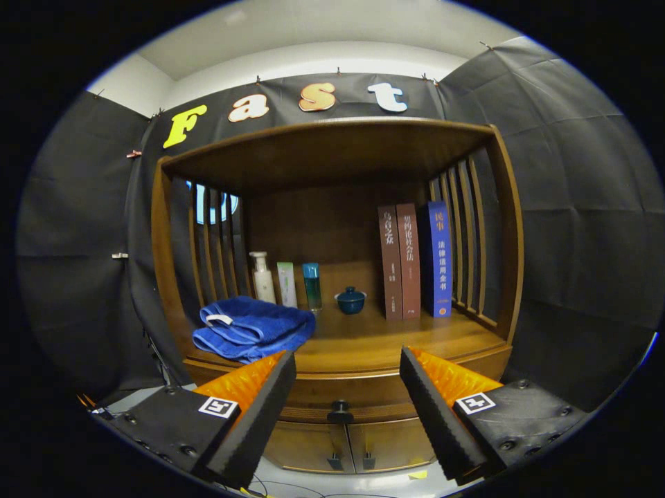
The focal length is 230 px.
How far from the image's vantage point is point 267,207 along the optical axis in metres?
0.640

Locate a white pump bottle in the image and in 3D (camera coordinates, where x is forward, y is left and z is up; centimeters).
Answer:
(261, 277), at (53.7, 17.6, -7.8)

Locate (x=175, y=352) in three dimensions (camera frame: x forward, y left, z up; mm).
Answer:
(962, 949, -682)

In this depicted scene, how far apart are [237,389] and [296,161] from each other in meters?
0.409

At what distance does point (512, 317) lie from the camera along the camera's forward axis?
0.781ft

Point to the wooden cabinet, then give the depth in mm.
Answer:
[341,387], 256 mm

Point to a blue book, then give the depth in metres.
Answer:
(439, 259), 0.413 metres

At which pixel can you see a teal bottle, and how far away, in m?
(312, 285), 0.534 m

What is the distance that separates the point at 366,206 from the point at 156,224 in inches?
20.03

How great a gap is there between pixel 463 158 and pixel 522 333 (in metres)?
0.797

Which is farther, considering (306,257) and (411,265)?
(306,257)

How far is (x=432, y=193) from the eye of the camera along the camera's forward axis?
0.567 m

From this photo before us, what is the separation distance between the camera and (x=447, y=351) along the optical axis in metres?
0.277

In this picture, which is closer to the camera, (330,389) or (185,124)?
(330,389)

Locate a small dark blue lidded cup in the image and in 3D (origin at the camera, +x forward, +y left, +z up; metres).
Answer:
(350, 301), at (0.489, -0.040, -0.133)

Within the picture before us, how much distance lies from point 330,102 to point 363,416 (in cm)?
139.0

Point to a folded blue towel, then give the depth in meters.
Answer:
(248, 330), 0.329 meters

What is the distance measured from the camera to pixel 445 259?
1.348 feet

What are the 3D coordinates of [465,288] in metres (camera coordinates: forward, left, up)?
(0.409, -0.278, -0.092)

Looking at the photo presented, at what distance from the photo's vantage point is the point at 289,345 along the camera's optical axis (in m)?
0.336

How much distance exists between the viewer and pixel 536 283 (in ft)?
1.851

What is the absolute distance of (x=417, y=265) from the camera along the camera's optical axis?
43.2 centimetres
